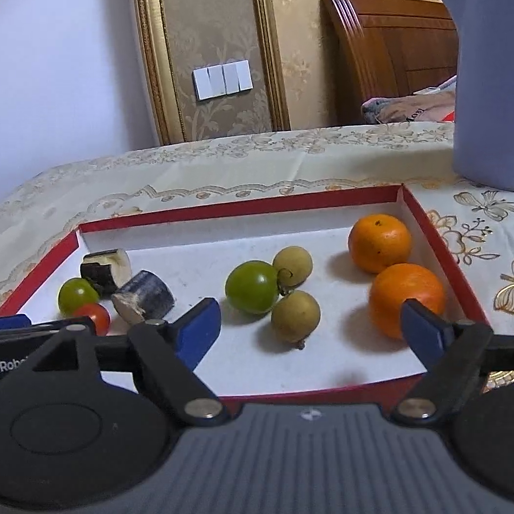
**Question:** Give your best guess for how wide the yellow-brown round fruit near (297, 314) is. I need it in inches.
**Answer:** 1 inch

